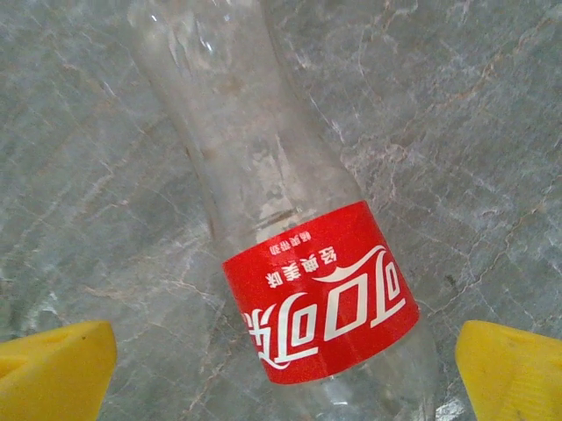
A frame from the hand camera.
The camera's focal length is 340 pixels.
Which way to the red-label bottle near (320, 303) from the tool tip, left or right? Right, no doubt.
